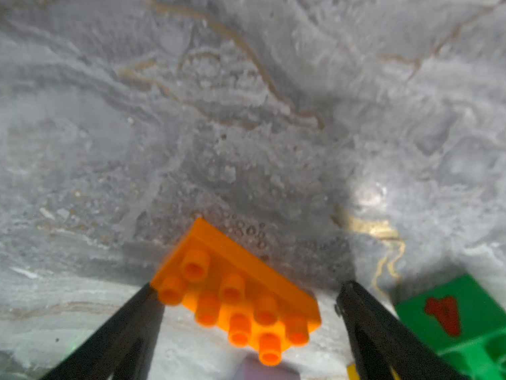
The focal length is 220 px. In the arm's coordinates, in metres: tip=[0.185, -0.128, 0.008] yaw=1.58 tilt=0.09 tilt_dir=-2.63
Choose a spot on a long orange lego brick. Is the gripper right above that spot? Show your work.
Long orange lego brick: at (236, 291)
Spot straight below the gripper: (253, 295)
Gap right in the image ≈ -0.006 m
Gap up in the image ≈ 0.014 m
Image right, in the arm's axes = (cos(yaw), sin(yaw)) = (cos(1.58), sin(1.58)) = (-0.009, 1.000)
Image up, in the arm's axes = (-sin(yaw), cos(yaw)) = (-1.000, -0.009)
Move = gap right × image right + gap up × image up = -0.006 × (-0.009, 1.000) + 0.014 × (-1.000, -0.009) = (-0.014, -0.006) m
New position = tip + move = (0.185, -0.128) + (-0.014, -0.006) = (0.171, -0.134) m
Distance to move = √((-0.014)² + (-0.006)²) = 0.015 m
Lined up (within 0.02 m)? 0.015 < 0.02, so yes
